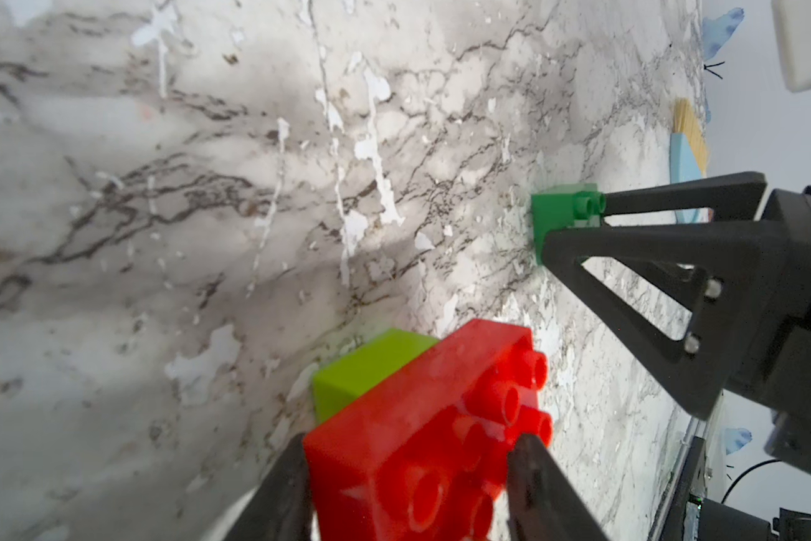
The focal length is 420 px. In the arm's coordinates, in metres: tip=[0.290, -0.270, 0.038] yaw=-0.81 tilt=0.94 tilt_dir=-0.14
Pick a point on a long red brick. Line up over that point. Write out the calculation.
Long red brick: pixel (428, 434)
Going straight down, the gripper lands at: (407, 450)
Gap right in the picture ≈ -0.011 m, ignoring height (the point only appears right of the landing spot because of the viewpoint)
Gap up in the picture ≈ 0.012 m
Picture right, in the arm's axes = (cos(yaw), sin(yaw)) = (cos(-0.81), sin(-0.81)) = (0.689, -0.724)
Picture up, in the arm's axes = (-sin(yaw), cos(yaw)) = (0.724, 0.689)
Move = gap right · picture right + gap up · picture up = -0.011 · (0.689, -0.724) + 0.012 · (0.724, 0.689) = (0.001, 0.016) m
New position = tip + move = (0.290, -0.270) + (0.001, 0.016) = (0.291, -0.254) m
Distance to move = √(0.001² + 0.016²) = 0.016 m
Lined up to begin with (within 0.02 m)? 0.016 < 0.02, so yes
